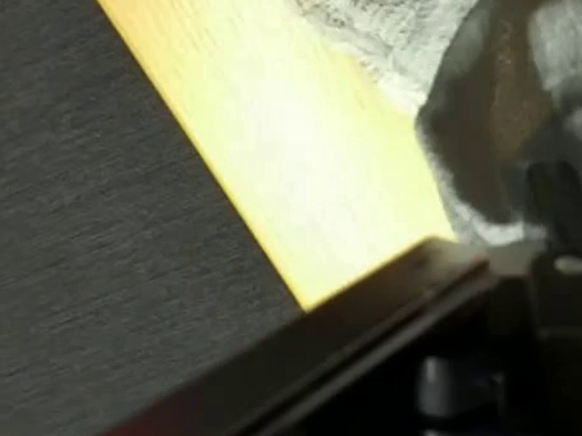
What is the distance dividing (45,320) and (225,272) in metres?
0.348

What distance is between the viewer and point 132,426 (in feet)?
0.323

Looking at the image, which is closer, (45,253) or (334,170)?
(334,170)

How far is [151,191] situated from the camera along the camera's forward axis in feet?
4.849

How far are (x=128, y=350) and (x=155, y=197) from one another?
0.334m

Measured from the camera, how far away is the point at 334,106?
1.376 feet

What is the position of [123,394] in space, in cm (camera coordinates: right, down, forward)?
(-28.7, 30.7, 175.0)

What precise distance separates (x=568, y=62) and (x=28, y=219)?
1.467 metres

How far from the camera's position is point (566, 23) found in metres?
0.169

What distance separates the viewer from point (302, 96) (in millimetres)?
421

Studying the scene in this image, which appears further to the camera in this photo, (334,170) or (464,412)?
(334,170)

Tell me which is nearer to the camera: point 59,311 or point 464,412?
point 464,412

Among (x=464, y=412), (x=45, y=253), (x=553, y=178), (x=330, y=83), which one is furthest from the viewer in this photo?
(x=45, y=253)

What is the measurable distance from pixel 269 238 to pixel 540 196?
31.8 cm

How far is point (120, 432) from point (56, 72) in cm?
134.8

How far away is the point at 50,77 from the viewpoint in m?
1.397

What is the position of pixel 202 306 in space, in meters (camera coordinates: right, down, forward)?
(-0.139, 0.142, 1.592)

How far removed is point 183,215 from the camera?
149.1cm

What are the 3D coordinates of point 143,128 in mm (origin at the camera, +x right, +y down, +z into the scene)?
(-211, -133, 1414)

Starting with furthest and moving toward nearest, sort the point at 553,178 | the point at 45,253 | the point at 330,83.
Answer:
the point at 45,253
the point at 330,83
the point at 553,178

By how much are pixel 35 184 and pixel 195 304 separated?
314 mm

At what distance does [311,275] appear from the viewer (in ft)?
1.560

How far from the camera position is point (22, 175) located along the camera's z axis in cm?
151.6
